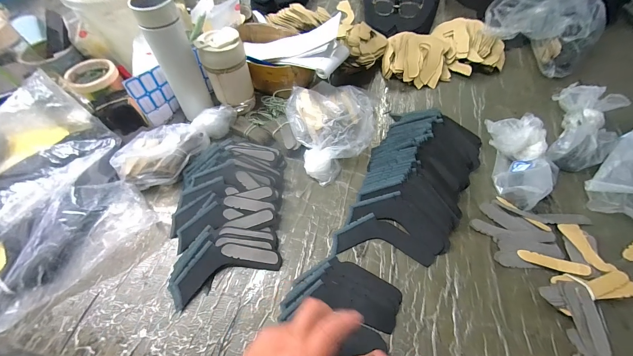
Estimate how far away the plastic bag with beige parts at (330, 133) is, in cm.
51.9
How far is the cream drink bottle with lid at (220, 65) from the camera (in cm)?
53.6
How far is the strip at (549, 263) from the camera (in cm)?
38.6
